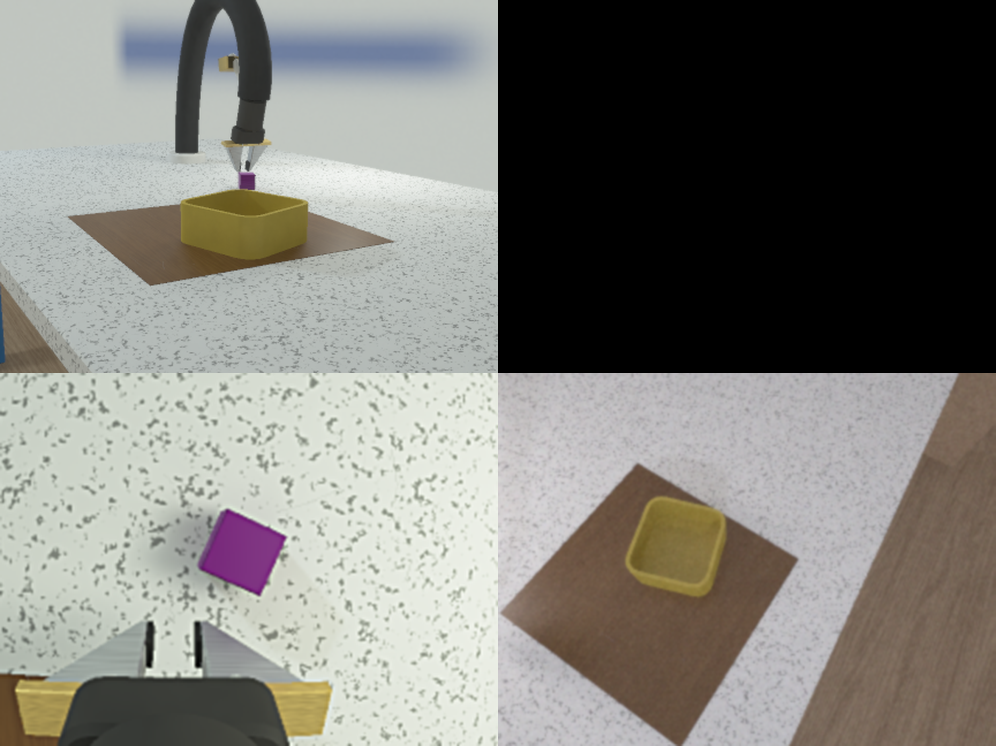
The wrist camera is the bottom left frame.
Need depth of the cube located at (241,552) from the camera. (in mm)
about 183mm
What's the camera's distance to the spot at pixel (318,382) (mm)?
about 212mm
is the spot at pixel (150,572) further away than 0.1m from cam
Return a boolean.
true
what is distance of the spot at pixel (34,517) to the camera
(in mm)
about 194mm
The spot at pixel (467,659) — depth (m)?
about 0.237m
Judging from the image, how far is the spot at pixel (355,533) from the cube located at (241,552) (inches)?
about 2.7in
